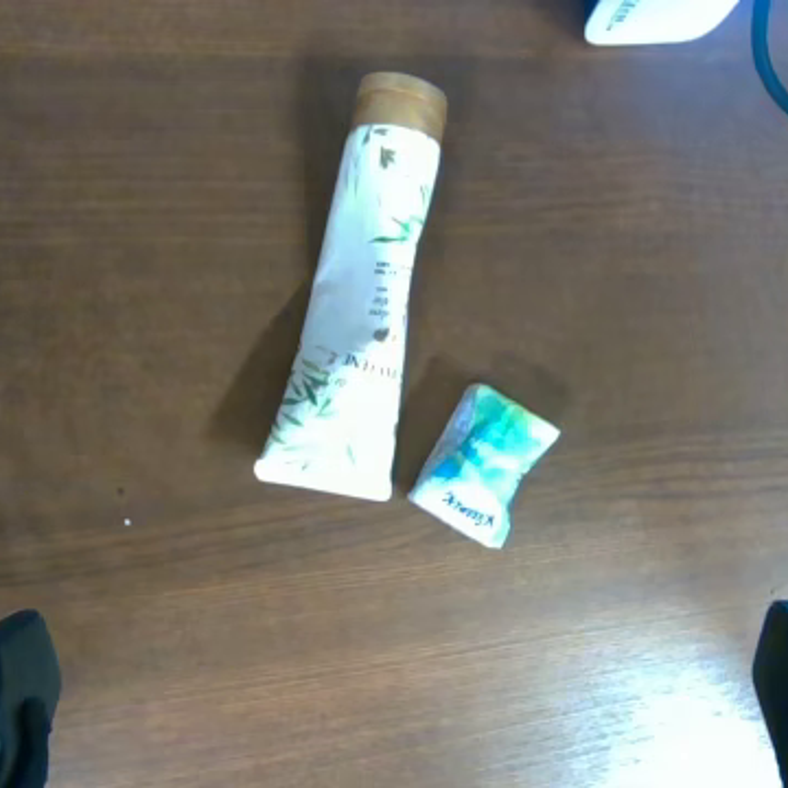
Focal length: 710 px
If this photo were mirrored top-to-bottom, would the white tube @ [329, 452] appear on the right or left of the green packet @ [493, 441]?
Answer:
left
Would moving the white tube a bit to the left, as the camera sees it, bring it sideways closer to the green packet @ [493, 441]?
Answer:
no
